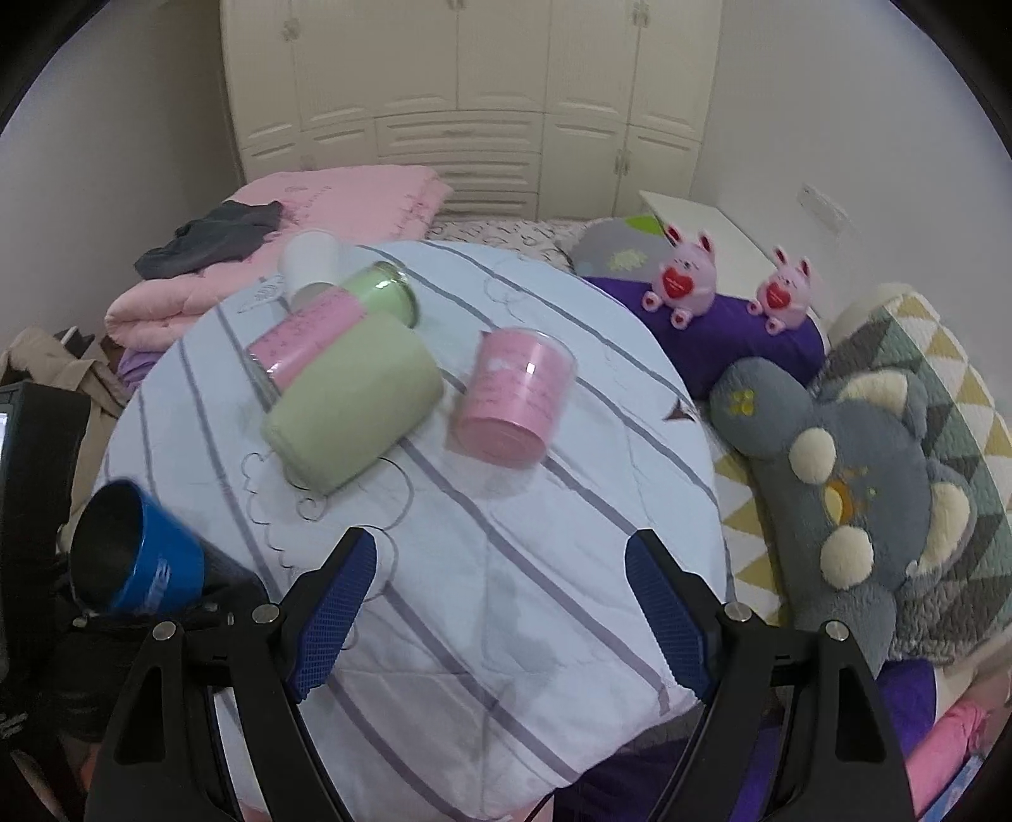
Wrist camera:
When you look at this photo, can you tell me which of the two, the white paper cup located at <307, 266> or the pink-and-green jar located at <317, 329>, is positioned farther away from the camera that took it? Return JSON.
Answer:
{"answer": "white paper cup"}
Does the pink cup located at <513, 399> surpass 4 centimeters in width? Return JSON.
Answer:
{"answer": true}
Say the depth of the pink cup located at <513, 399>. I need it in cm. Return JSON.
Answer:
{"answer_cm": 21.8}
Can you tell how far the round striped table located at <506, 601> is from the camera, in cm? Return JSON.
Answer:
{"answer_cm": 19.7}
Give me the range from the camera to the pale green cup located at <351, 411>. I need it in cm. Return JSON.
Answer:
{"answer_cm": 20.7}
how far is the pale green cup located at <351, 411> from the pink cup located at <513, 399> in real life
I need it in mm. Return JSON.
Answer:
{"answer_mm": 91}
